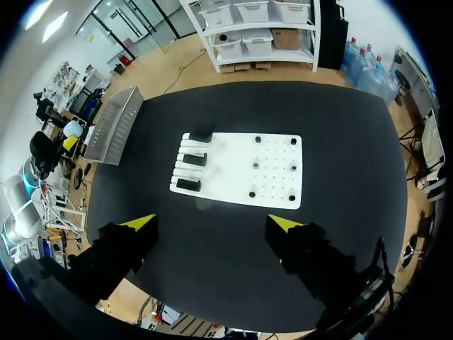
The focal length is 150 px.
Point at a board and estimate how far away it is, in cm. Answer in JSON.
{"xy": [240, 180], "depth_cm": 30.8}
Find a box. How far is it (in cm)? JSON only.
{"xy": [112, 124], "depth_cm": 59.8}
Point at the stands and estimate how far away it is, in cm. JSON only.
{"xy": [194, 159], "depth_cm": 33.3}
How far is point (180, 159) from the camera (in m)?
0.373
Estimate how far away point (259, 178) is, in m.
0.296
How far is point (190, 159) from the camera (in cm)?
33.5
